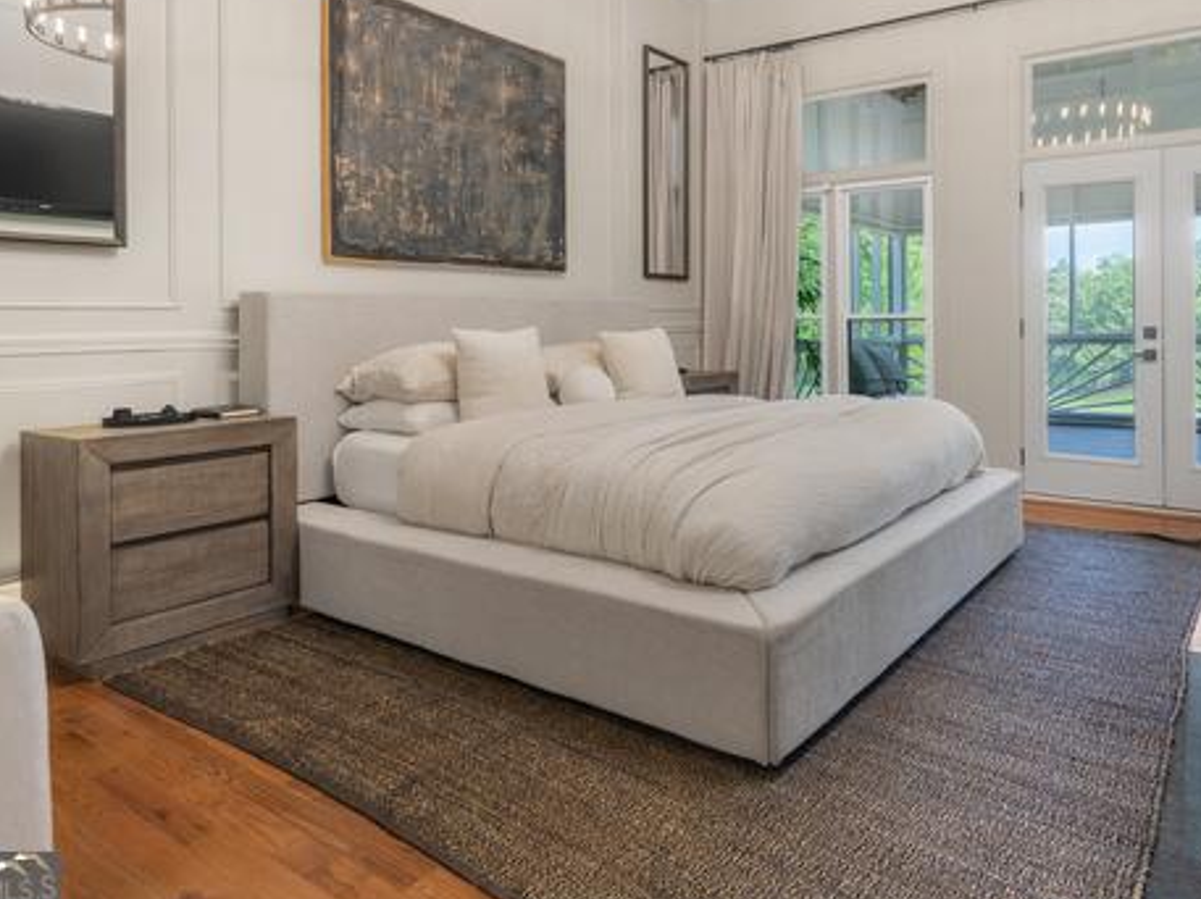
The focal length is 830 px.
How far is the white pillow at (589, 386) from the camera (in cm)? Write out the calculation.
Edges: (555, 394), (616, 390)
Real size ≈ 26.4 cm
Size in the image = √((616 − 555)² + (394 − 390)²) = 61 px
Distance from the camera = focal length × real size / size in the image = 830 × 26.4 / 61 = 359.2 cm
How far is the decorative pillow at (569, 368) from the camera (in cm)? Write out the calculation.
Edges: (548, 381), (610, 381)
Real size ≈ 29.4 cm
Size in the image = 610 − 548 = 62 px
Distance from the camera = focal length × real size / size in the image = 830 × 29.4 / 62 = 393.6 cm
